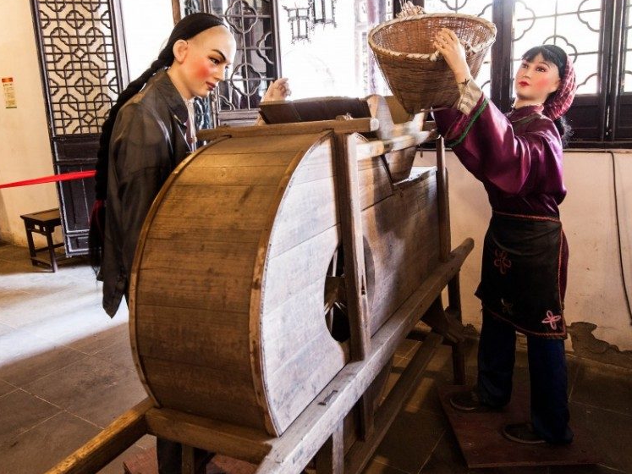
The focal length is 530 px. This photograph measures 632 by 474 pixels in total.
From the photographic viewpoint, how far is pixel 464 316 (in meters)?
4.15

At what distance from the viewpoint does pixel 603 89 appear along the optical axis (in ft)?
11.1

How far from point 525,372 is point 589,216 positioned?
3.54 ft

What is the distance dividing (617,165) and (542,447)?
1.75 meters

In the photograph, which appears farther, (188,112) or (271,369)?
(188,112)

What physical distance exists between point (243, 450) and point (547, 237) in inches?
70.4

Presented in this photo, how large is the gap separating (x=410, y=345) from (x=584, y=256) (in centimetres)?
130

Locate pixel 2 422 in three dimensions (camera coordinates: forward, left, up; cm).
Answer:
(308, 186, -110)

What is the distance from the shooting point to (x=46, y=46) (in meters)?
5.98

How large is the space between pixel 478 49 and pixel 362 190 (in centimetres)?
65

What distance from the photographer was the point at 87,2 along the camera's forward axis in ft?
19.0

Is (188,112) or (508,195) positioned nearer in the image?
(188,112)

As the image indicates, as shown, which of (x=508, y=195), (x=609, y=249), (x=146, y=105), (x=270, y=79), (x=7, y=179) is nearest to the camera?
(x=146, y=105)

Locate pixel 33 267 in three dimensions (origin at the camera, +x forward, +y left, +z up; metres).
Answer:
(6.22, 3.41, -0.37)

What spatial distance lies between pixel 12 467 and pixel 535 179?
115 inches

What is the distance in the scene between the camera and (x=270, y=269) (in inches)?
52.9

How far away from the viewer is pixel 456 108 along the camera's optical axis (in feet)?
6.69

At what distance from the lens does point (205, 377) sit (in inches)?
56.4

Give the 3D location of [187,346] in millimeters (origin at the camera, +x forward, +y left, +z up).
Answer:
(1425, 348, -295)

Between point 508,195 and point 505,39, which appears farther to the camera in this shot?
point 505,39

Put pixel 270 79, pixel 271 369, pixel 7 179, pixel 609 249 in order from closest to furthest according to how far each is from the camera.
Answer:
pixel 271 369 → pixel 609 249 → pixel 270 79 → pixel 7 179

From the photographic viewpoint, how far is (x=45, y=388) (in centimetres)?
345

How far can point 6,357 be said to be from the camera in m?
3.91
